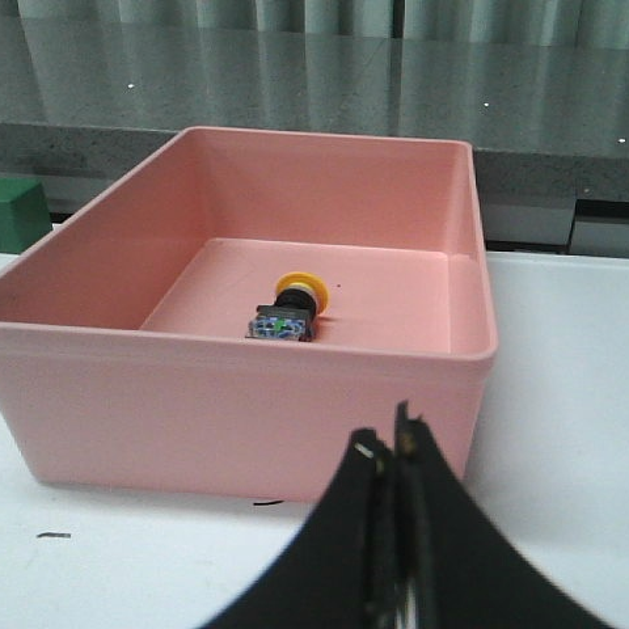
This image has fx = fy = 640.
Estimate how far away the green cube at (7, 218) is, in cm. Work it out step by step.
True size ~ 6.5 cm
Endpoints: (7, 178), (7, 252)
Size in pixels = 252 - 178 = 74 px
Depth = focal length * true size / size in pixels = 640 * 6.5 / 74 = 56.2 cm
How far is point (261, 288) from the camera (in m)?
0.508
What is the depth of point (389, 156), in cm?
53.8
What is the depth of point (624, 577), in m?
0.296
